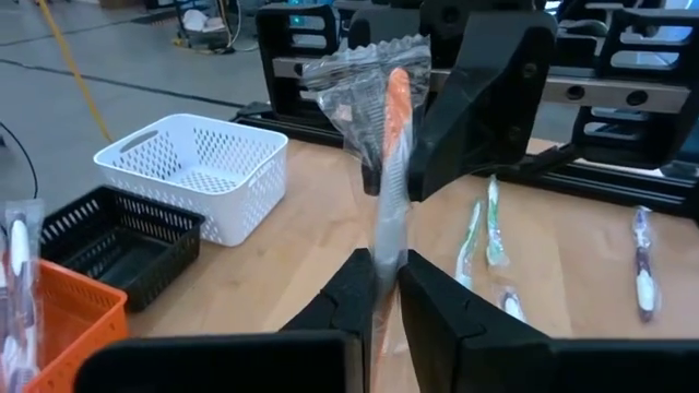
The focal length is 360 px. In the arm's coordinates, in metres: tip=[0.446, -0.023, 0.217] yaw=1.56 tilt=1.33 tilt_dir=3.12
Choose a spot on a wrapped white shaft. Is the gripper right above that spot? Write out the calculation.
Wrapped white shaft: pixel (384, 236)
Going straight down, the gripper lands at: (385, 261)
Offset right in the picture ~ -0.002 m
Offset up in the picture ~ -0.007 m, after correcting for the viewing angle (in raw pixels, the point is above the landing spot)
Picture right, in the arm's axes = (cos(yaw), sin(yaw)) = (cos(1.56), sin(1.56)) = (0.011, 1.000)
Picture up, in the arm's axes = (-sin(yaw), cos(yaw)) = (-1.000, 0.011)
Move = offset right * picture right + offset up * picture up = -0.002 * (0.011, 1.000) + (-0.007) * (-1.000, 0.011) = (0.007, -0.002) m
Goal = tip + move = (0.446, -0.023) + (0.007, -0.002) = (0.453, -0.025) m
Length of the move = sqrt(0.007**2 + (-0.002)**2) = 0.007 m
Lined up (within 0.02 m)? 0.007 < 0.02, so yes
